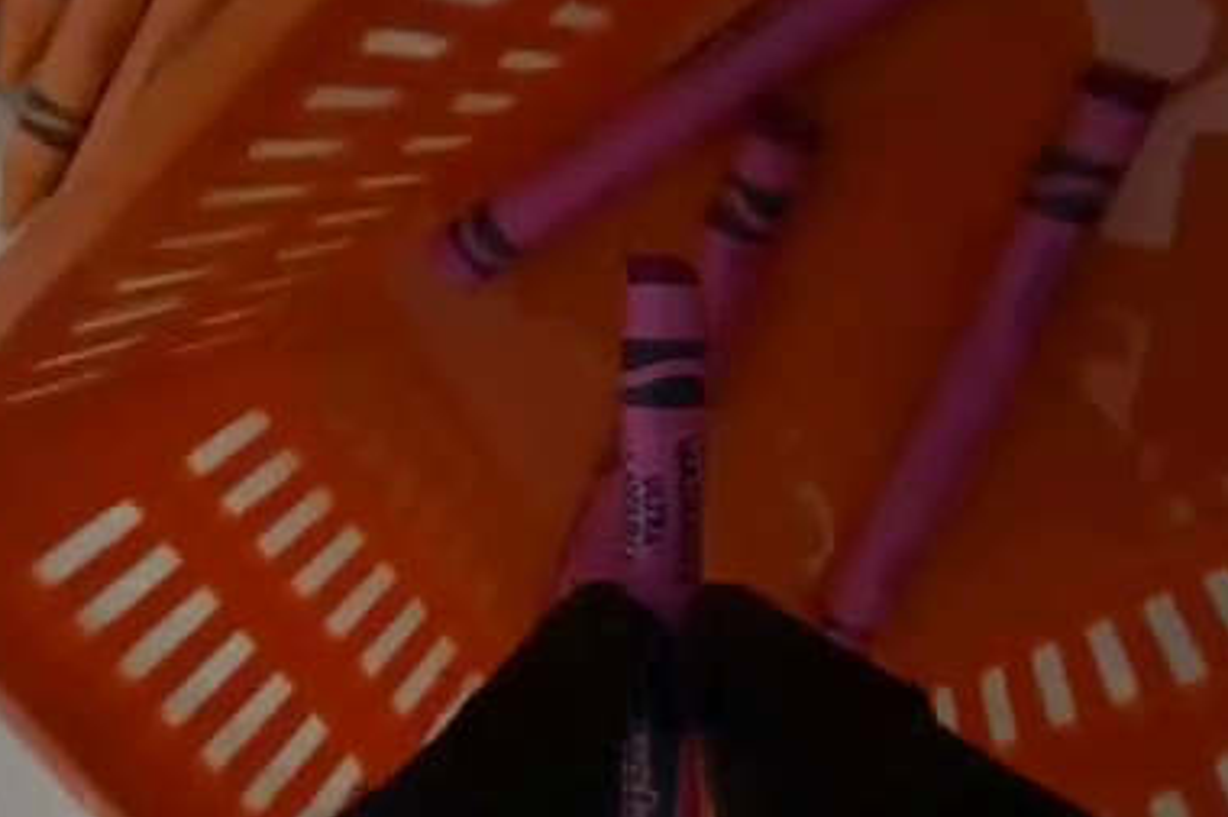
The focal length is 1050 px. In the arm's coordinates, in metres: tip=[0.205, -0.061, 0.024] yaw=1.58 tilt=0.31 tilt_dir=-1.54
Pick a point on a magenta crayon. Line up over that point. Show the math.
Magenta crayon: at (657, 460)
Spot straight below the gripper: (736, 510)
Error right in the image ≈ -0.001 m
Error up in the image ≈ 0.022 m
Image right, in the arm's axes = (cos(yaw), sin(yaw)) = (cos(1.58), sin(1.58)) = (-0.009, 1.000)
Image up, in the arm's axes = (-sin(yaw), cos(yaw)) = (-1.000, -0.009)
Move = error right × image right + error up × image up = -0.001 × (-0.009, 1.000) + 0.022 × (-1.000, -0.009) = (-0.022, -0.001) m
Goal = tip + move = (0.205, -0.061) + (-0.022, -0.001) = (0.183, -0.062) m
Length of the move = √((-0.022)² + (-0.001)²) = 0.022 m
Lined up before the move (within 0.02 m)? 0.022 ≥ 0.02, so no
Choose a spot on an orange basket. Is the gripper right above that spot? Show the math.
Orange basket: at (1223, 347)
Spot straight below the gripper: (736, 510)
Error right in the image ≈ 0.054 m
Error up in the image ≈ 0.027 m
Image right, in the arm's axes = (cos(yaw), sin(yaw)) = (cos(1.58), sin(1.58)) = (-0.009, 1.000)
Image up, in the arm's axes = (-sin(yaw), cos(yaw)) = (-1.000, -0.009)
Move = error right × image right + error up × image up = 0.054 × (-0.009, 1.000) + 0.027 × (-1.000, -0.009) = (-0.027, 0.054) m
Goal = tip + move = (0.205, -0.061) + (-0.027, 0.054) = (0.178, -0.007) m
Length of the move = √((-0.027)² + 0.054²) = 0.060 m
Lined up (within 0.02 m)? 0.060 ≥ 0.02, so no
